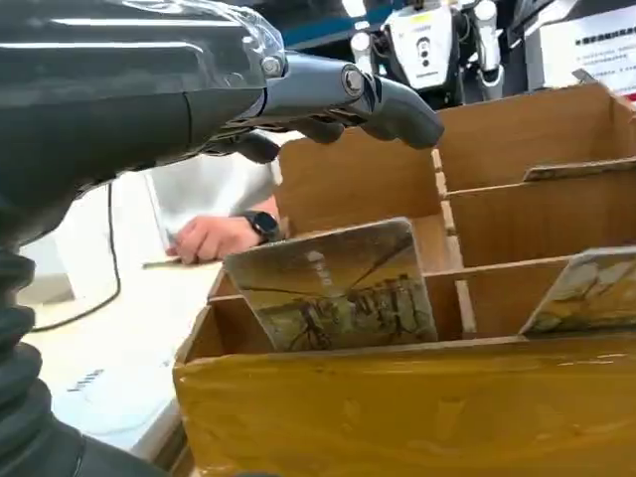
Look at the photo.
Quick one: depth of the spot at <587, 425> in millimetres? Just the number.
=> 116
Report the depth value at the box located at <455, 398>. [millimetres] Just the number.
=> 122
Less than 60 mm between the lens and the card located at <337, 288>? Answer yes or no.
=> No.
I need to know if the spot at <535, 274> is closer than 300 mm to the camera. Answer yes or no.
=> Yes.
